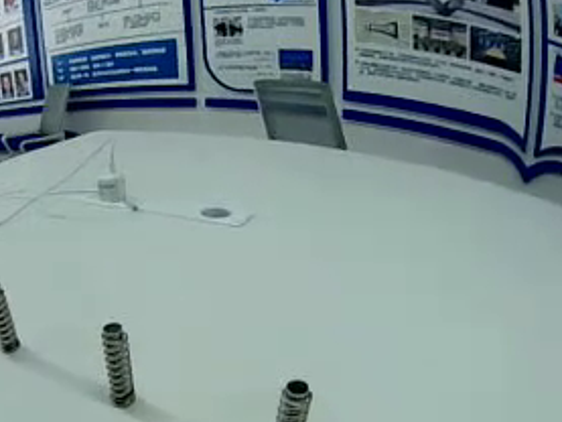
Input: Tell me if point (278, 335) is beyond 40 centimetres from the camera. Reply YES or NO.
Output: NO
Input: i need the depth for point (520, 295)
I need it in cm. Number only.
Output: 44.1
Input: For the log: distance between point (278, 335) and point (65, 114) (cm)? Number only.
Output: 298.9
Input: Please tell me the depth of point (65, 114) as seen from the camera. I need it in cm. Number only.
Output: 277.3
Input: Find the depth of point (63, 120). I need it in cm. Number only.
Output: 255.0
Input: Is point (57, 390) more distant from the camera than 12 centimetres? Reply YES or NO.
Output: YES
